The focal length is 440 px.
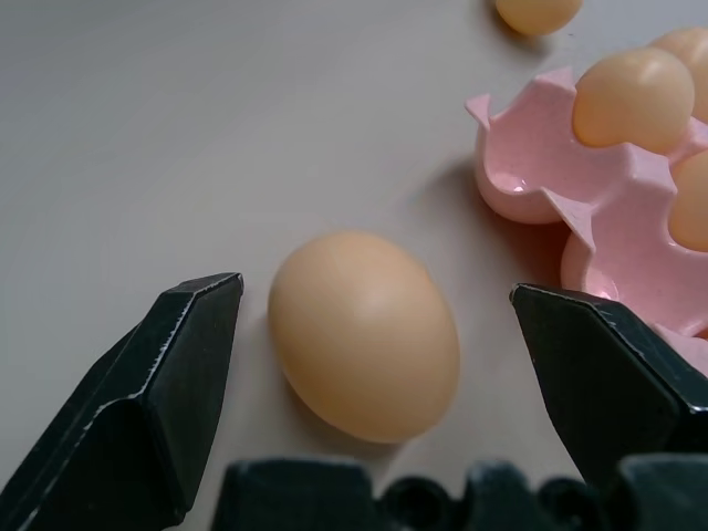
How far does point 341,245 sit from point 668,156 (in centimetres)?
12.3

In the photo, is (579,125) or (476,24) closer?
(579,125)

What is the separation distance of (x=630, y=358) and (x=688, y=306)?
0.086m

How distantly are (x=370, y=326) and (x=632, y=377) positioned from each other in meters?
0.042

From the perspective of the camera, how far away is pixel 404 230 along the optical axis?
5.22 inches

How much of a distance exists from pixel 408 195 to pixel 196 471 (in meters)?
0.100

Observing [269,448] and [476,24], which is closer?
[269,448]

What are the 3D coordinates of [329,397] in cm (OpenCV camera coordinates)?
(-0.4, 2.6, 8.4)

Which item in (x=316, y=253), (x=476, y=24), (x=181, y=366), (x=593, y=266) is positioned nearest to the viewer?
(x=181, y=366)

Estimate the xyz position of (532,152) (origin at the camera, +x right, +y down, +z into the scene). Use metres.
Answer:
(0.063, -0.038, 0.150)

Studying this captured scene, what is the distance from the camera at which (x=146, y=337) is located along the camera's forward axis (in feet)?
0.210

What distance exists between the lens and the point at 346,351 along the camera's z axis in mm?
82

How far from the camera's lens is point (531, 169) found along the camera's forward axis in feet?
0.487

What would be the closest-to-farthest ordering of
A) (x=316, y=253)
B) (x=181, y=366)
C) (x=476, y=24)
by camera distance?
(x=181, y=366) → (x=316, y=253) → (x=476, y=24)

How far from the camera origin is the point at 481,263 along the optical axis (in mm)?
136

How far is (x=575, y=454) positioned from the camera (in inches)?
2.98

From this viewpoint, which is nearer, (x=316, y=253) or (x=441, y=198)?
(x=316, y=253)

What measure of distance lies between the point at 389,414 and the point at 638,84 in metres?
0.131

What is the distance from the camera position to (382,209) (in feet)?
0.439

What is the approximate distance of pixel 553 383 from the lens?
0.084 meters

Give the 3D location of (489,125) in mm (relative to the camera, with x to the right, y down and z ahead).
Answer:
(42, -41, 131)

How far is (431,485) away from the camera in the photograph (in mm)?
58

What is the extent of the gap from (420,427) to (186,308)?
0.051m
